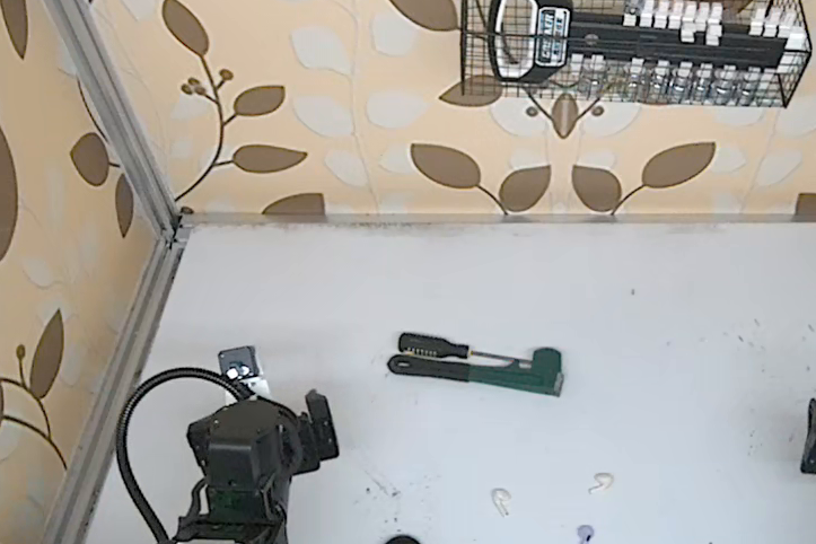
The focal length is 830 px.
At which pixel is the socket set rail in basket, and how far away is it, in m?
(655, 44), 0.846 m
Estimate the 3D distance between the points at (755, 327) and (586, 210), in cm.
31.1
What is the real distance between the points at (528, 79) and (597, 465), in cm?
45.2
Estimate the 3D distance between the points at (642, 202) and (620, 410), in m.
0.357
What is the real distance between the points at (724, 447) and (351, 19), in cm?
68.3
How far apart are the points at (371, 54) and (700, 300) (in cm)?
54.1
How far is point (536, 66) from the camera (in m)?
0.884
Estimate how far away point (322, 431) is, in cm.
84.9
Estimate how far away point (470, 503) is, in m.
0.944
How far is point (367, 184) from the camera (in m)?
1.221
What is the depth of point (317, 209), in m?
1.257
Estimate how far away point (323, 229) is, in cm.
122.5
